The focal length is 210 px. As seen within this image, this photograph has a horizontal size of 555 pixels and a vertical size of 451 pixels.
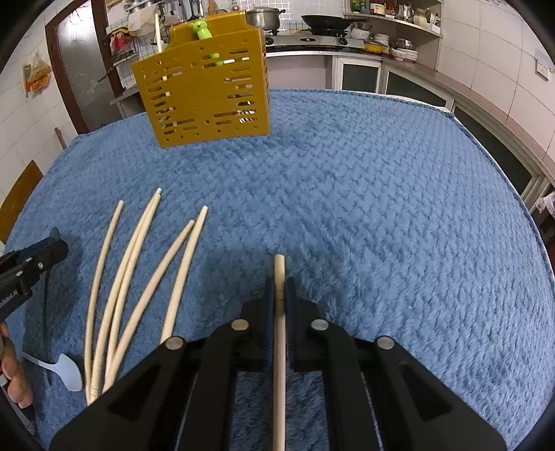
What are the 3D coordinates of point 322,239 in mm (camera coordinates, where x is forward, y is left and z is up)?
(148, -31, -8)

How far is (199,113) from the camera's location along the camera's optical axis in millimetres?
213

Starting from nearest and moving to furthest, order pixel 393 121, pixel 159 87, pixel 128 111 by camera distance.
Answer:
pixel 159 87
pixel 393 121
pixel 128 111

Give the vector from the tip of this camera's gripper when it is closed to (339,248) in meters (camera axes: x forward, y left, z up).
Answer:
(0.013, -0.041, 0.022)

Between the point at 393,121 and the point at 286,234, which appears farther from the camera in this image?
the point at 393,121

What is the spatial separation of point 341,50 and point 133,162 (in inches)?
46.49

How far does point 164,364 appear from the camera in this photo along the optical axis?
0.048 metres

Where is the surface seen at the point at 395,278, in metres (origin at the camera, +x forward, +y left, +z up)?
(0.125, -0.079, -0.034)

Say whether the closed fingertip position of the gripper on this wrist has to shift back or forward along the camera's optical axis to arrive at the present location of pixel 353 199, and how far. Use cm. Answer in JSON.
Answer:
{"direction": "forward", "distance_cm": 4.0}

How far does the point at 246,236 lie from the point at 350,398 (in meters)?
0.127

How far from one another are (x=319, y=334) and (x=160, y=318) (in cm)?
10.9

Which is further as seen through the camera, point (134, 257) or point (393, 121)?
point (393, 121)

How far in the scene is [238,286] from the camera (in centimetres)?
13.1

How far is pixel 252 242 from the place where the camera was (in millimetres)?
150

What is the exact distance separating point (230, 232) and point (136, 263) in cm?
8.4

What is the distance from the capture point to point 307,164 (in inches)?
7.88

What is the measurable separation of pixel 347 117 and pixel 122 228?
312 millimetres

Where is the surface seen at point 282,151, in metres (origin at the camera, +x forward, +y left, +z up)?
(0.217, -0.005, 0.081)

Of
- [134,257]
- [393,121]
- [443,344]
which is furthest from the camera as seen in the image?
[393,121]

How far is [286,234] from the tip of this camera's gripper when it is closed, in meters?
0.039

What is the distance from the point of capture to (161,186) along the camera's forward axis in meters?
0.196

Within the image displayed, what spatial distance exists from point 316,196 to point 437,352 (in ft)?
0.495

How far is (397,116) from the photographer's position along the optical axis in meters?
0.276

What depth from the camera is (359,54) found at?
812 millimetres

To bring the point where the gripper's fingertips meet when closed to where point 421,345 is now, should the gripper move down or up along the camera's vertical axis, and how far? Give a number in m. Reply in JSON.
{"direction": "down", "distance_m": 0.037}

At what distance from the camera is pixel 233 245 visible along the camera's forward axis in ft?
0.488

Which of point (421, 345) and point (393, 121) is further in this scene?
point (393, 121)
